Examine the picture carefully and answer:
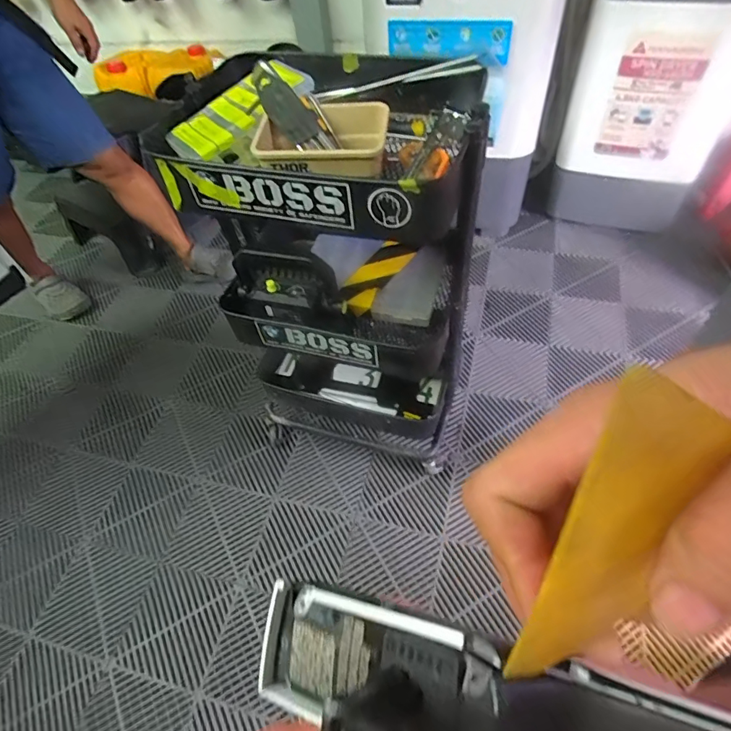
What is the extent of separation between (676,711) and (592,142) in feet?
5.006

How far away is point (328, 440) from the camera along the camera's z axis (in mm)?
1191

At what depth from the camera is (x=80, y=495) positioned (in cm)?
116.1

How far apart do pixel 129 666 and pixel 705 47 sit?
1.827 m

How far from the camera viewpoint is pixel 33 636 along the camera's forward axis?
0.975m

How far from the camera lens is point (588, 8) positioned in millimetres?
1317

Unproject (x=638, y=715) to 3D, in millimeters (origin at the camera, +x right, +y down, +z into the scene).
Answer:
(82, 106, 144)

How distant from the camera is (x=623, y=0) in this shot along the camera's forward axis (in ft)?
3.558

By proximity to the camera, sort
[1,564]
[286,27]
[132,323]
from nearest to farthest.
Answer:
[1,564] → [132,323] → [286,27]

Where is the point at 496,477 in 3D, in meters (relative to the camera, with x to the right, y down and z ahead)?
(0.041, 0.035, 0.148)

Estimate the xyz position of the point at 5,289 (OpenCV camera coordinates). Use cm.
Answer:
(-92.3, -19.6, 122.1)

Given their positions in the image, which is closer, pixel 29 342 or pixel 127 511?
pixel 127 511

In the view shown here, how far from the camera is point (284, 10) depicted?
1.733m

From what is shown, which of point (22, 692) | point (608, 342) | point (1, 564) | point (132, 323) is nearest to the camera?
point (22, 692)

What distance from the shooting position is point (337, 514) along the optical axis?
108.1cm

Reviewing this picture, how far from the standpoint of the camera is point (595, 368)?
1277mm

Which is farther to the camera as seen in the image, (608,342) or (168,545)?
(608,342)

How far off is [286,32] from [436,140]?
148.2cm

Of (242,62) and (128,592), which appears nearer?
(242,62)

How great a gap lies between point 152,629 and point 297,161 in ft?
3.084

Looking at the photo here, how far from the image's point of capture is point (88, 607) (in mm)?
999

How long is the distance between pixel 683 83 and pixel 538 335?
69.3 cm

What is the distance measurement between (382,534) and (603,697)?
944 mm
